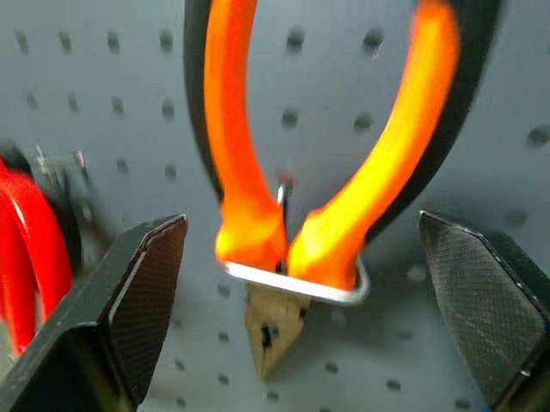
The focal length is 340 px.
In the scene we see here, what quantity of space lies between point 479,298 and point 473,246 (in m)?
0.011

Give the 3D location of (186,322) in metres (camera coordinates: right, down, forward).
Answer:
(-0.042, 0.058, 0.170)

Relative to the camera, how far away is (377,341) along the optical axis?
0.139m

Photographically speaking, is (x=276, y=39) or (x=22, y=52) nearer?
(x=276, y=39)

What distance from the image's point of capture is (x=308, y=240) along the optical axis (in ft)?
0.297

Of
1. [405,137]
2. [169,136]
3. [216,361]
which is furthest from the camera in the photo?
[216,361]

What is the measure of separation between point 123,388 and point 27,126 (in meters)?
0.145

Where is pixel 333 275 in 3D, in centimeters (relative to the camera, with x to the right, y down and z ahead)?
(1.7, 1.8, 9.1)

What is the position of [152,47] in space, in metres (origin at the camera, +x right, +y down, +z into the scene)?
(-0.044, -0.060, 0.127)

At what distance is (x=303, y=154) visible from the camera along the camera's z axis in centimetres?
12.4

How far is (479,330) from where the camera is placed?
7.4 cm

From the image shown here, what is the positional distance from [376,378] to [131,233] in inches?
4.89

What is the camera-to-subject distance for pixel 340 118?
11.6 cm

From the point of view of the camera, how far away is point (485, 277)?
0.071m

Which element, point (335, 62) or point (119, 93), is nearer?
point (335, 62)

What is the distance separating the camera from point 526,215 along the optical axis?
0.110 m

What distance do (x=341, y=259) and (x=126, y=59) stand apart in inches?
4.39

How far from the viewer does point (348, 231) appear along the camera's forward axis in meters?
0.086

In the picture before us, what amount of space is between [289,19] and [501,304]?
0.101 m

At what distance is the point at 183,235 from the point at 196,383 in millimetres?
129

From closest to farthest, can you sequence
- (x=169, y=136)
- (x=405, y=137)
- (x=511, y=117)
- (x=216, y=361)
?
(x=405, y=137)
(x=511, y=117)
(x=169, y=136)
(x=216, y=361)

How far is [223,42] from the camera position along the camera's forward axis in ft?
0.215

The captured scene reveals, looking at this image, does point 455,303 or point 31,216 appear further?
point 31,216
